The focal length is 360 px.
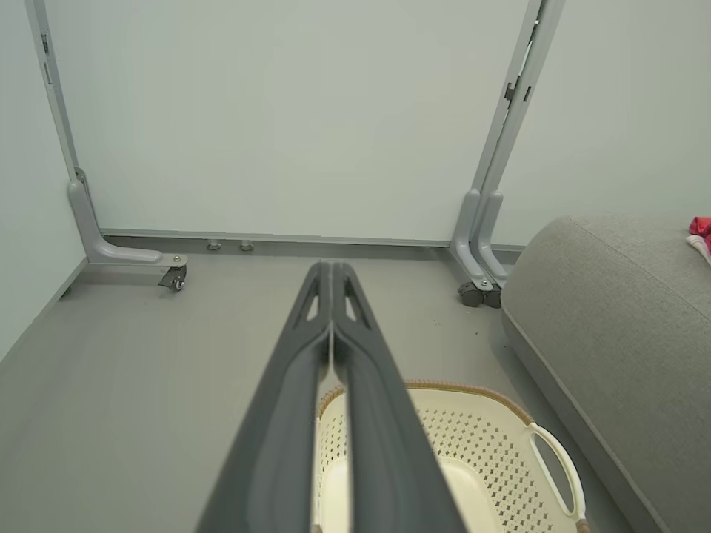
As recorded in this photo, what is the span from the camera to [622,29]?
80.2 centimetres

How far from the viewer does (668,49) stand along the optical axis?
84.3cm

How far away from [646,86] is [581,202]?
0.30 m

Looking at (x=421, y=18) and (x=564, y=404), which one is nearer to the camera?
(x=564, y=404)

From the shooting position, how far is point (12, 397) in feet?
1.81

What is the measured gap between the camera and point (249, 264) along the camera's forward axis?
3.091 feet

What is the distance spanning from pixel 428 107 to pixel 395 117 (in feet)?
0.25

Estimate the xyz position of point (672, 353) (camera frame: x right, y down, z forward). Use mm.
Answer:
(375, 103, 454)

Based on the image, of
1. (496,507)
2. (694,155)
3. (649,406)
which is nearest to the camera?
(649,406)

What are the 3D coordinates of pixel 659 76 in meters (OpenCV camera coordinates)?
(0.718, -0.449, 0.877)

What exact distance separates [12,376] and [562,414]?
0.94 metres

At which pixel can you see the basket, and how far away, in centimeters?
(476, 444), 55.9 centimeters

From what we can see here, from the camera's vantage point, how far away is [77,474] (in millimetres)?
483

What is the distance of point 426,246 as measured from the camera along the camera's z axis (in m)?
1.05

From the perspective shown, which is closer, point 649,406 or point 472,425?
point 649,406

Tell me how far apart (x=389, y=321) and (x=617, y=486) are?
1.521 ft

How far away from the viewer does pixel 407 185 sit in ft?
3.04

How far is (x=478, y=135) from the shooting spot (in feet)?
2.91
